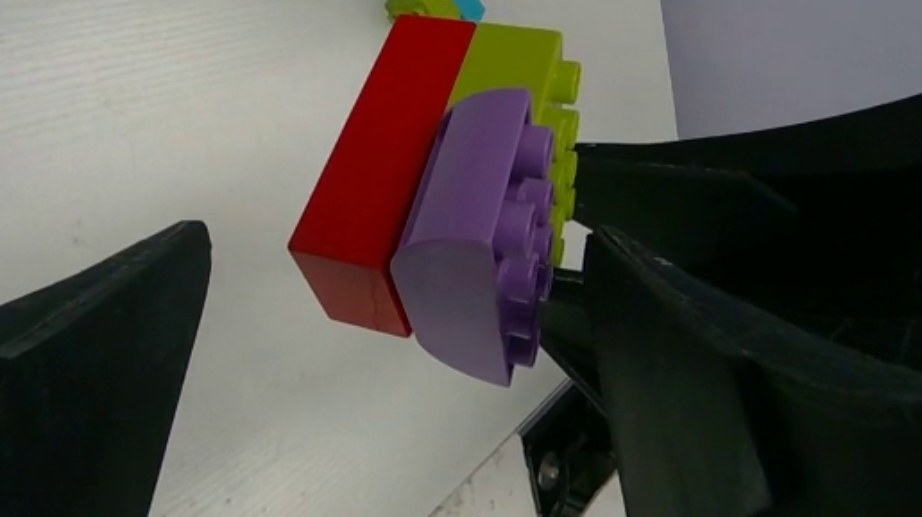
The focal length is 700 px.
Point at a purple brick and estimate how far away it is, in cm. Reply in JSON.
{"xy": [473, 256], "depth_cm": 10.9}
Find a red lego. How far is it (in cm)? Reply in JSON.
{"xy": [346, 237], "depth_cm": 12.3}
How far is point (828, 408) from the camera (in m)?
0.061
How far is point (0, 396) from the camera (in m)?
0.077
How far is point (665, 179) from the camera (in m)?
0.182
